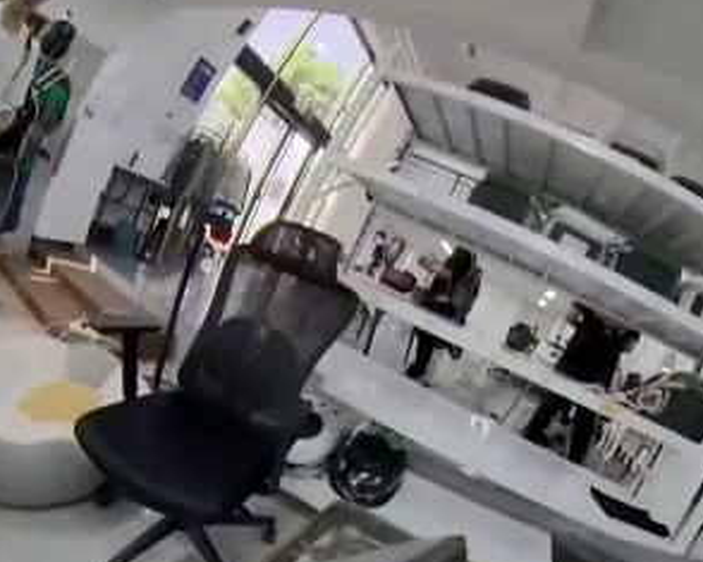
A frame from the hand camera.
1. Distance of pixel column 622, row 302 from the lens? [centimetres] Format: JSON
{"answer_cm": 118.7}
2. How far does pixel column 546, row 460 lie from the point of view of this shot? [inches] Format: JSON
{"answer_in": 54.5}
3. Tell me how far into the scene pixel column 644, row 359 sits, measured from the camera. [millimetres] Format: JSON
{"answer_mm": 3663}
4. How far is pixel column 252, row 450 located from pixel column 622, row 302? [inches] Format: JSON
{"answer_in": 58.9}
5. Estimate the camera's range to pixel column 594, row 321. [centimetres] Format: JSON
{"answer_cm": 192.7}
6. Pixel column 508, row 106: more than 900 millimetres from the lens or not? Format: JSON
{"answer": true}
